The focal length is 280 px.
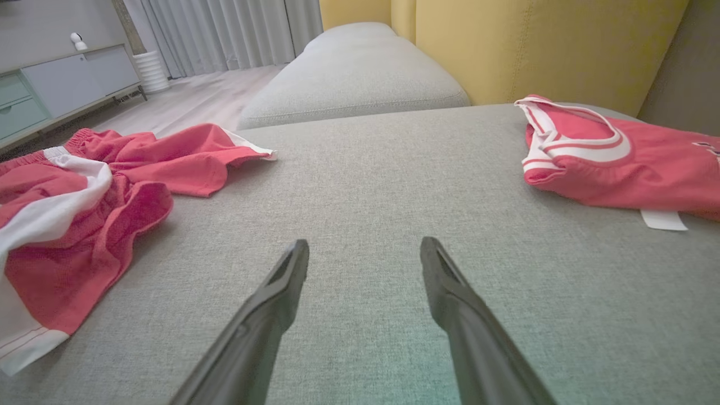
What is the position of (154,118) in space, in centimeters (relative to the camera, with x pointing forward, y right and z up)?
(206.9, -156.7, 80.8)

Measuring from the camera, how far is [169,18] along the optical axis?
124.14 inches

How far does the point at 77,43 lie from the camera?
2250 mm

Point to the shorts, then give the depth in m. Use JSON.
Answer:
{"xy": [85, 225], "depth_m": 0.209}

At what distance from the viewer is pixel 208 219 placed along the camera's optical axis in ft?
0.76

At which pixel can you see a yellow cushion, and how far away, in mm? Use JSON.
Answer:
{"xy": [534, 45], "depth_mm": 485}

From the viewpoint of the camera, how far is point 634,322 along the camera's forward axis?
0.472 feet

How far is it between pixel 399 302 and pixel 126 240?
20.0 cm

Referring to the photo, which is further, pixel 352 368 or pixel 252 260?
pixel 252 260

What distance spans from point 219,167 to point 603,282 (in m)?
0.30

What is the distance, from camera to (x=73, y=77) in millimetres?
1951

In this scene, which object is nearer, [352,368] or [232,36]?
[352,368]

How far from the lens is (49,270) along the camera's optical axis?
175mm

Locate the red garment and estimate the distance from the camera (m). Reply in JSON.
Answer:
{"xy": [619, 169], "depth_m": 0.198}

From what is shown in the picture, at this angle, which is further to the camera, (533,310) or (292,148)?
(292,148)

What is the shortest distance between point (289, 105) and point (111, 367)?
23.60 inches

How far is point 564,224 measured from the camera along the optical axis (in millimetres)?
195

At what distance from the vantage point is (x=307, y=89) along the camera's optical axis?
2.208ft

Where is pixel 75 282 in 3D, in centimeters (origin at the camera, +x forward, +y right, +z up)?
(18.4, -19.8, -4.0)

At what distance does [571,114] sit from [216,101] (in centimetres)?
259.2
